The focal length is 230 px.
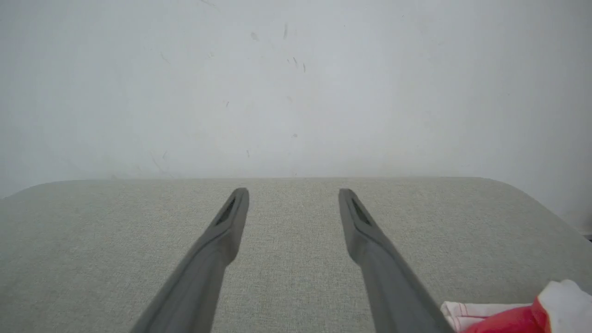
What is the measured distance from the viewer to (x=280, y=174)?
61.1 cm

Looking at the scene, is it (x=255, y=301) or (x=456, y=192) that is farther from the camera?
(x=456, y=192)

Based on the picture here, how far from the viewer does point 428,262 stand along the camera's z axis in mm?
259

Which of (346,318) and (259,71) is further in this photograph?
(259,71)

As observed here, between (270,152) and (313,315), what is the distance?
41.5 centimetres

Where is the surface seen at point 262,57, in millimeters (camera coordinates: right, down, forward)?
(-66, -222, 469)

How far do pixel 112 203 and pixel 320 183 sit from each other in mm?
366

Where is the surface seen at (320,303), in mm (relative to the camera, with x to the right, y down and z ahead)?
(26, 134, 220)

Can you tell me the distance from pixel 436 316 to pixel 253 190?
0.374m

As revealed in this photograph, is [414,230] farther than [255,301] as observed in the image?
Yes

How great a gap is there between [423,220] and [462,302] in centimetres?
12.2

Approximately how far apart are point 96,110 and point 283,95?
471mm

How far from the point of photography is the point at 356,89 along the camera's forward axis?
48.9 centimetres

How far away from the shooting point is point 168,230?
0.316 meters

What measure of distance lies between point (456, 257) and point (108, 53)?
0.729 meters

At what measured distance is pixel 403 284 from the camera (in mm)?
62

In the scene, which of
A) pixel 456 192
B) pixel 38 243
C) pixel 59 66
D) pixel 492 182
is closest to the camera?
pixel 38 243

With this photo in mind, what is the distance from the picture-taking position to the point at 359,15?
16.57 inches

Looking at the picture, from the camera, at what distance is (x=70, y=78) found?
0.520 meters

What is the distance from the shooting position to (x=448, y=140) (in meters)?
0.532

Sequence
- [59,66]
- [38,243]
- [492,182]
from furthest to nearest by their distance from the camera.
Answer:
[59,66]
[492,182]
[38,243]

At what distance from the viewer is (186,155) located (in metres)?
0.603

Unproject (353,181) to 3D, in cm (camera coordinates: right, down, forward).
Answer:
(11.2, 3.2, 42.9)
